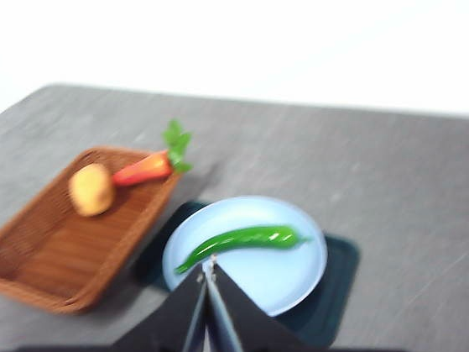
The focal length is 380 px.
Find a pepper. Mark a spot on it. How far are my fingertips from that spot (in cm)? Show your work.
Where the fingertips would meet: at (210, 291), depth ~ 12.3 cm
Pepper: at (242, 242), depth ~ 48.9 cm
Ahead = object depth - fingertip depth = 48.9 - 12.3 = 36.6 cm
Right of the fingertips ~ 4.4 cm
Down from the fingertips ~ 2.5 cm
Distance = sqrt(ahead**2 + right**2 + down**2) = sqrt(36.6**2 + 4.4**2 + 2.5**2) = 36.9 cm
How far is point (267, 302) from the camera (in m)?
0.438
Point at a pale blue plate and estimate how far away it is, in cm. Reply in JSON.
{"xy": [293, 286], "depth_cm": 44.7}
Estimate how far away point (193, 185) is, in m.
0.629
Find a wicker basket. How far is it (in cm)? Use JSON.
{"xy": [33, 261], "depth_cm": 53.6}
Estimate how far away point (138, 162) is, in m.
0.578
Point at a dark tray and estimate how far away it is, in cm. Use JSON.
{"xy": [332, 294], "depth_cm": 44.0}
